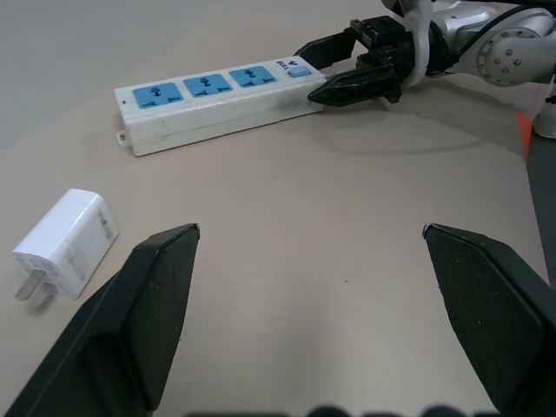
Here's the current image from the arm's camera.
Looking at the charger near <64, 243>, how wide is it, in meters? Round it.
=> 0.04 m
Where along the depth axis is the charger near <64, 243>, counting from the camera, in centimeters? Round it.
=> 16 cm
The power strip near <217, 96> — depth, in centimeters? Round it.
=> 27 cm
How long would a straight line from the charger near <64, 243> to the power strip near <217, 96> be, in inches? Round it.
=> 6 in
